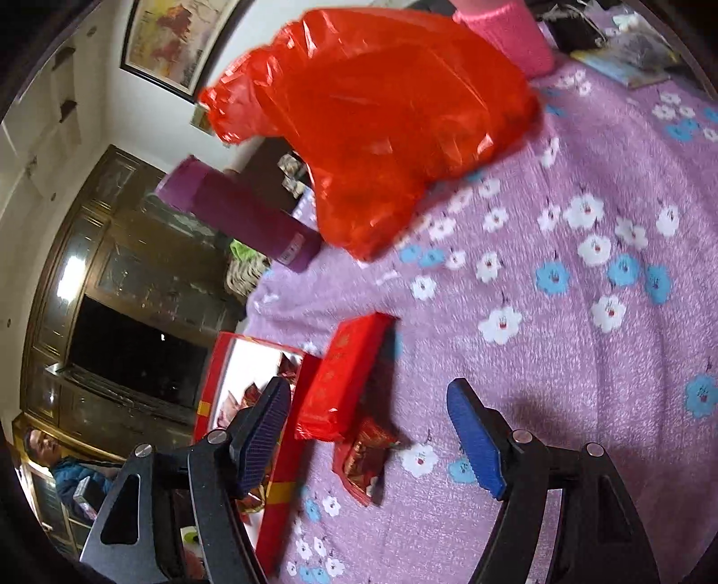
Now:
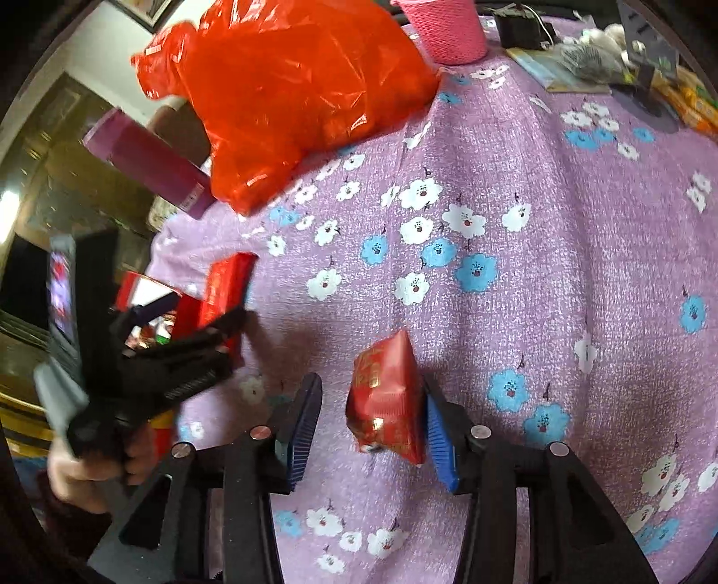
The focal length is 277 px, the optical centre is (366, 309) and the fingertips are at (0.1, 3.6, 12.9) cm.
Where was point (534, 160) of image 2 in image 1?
[662, 161]
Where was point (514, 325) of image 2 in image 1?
[695, 330]
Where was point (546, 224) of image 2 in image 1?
[697, 222]
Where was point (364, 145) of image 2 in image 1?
[493, 169]
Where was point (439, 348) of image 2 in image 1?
[650, 370]
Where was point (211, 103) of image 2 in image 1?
[309, 137]
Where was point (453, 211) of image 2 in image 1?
[621, 224]
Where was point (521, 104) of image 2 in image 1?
[622, 107]
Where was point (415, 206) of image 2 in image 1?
[584, 225]
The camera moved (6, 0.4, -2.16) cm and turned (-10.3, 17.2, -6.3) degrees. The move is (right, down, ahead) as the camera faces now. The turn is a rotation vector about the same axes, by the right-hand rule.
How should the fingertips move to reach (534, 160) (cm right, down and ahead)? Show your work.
Match in image 1: (662, 161)
Lens distortion: too large to triangulate
Depth by eye ≈ 12.9 cm
Right of the camera ≈ 10.4 cm
Down from the camera ≈ -9.2 cm
From the fingertips = (right, down, depth) - fingertips = (10.4, -9.2, 12.9) - (0.1, 3.6, 12.9) = (10.3, -12.8, 0.0) cm
Between the fingers? no
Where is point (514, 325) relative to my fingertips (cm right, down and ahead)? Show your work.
Match in image 1: (695, 330)
Lens distortion: too large to triangulate
Depth by eye ≈ 12.4 cm
Right of the camera ≈ 7.4 cm
Down from the camera ≈ 0.8 cm
From the fingertips = (right, down, depth) - fingertips = (7.4, 0.8, 12.4) - (0.1, 3.6, 12.9) = (7.3, -2.8, -0.5) cm
Between the fingers? no
